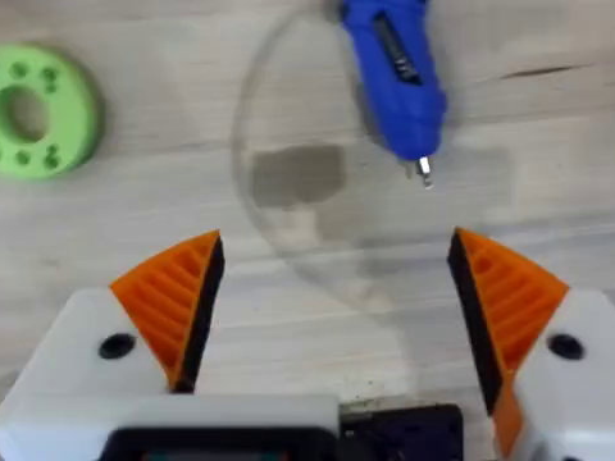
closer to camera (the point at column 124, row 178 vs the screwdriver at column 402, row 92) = the screwdriver at column 402, row 92
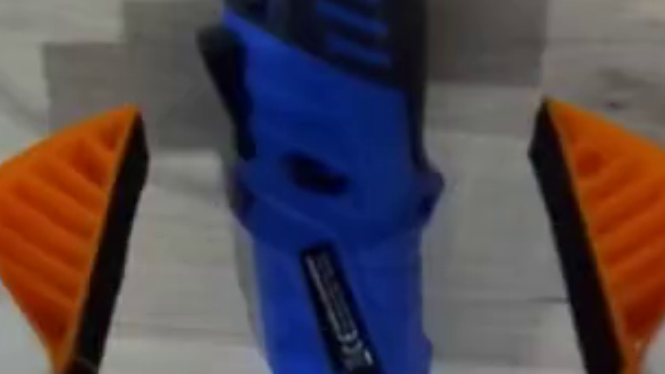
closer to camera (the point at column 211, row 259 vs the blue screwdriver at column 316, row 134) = the blue screwdriver at column 316, row 134
